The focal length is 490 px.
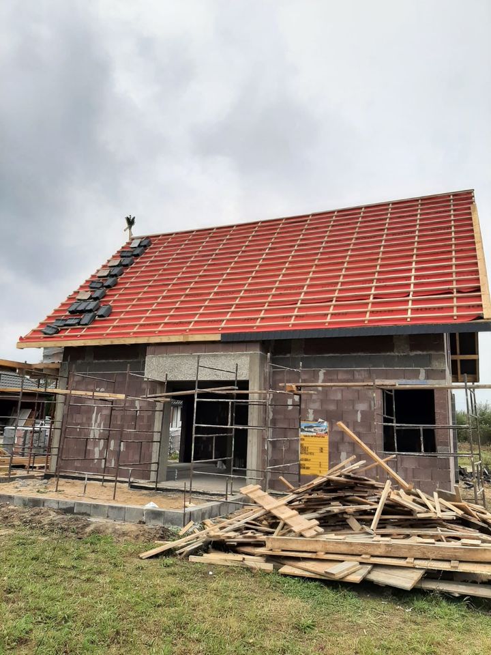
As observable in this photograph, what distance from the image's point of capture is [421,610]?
5.27m

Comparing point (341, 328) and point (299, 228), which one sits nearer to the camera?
point (341, 328)

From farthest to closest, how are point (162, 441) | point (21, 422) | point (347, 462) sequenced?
point (21, 422)
point (162, 441)
point (347, 462)

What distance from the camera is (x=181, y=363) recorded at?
11.9 metres

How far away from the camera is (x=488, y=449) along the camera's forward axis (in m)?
25.5

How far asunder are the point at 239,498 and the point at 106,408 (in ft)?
15.9

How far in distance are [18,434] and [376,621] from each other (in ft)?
67.7

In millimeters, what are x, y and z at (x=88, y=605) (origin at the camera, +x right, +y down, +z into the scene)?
(-1566, 2781, 4859)

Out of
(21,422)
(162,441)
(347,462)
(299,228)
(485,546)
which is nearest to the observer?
(485,546)

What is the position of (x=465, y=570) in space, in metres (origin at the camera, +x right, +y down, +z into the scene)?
(2.56, 2.83, 5.66)

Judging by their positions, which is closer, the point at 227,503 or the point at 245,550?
the point at 245,550

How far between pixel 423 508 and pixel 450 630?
2.44 meters

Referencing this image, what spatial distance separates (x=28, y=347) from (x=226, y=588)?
10406 mm

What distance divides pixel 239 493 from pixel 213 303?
5016mm

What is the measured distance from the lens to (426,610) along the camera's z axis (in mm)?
5250

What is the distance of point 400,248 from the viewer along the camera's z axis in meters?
12.9

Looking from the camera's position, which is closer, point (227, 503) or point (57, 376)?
point (227, 503)

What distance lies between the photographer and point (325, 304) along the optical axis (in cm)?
1150

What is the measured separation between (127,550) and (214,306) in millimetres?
7193

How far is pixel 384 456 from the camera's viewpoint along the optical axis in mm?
9906

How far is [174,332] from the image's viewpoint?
39.6 feet

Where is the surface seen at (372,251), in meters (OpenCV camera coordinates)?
(3.44, -2.06, 13.19)

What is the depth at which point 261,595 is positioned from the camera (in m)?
5.45
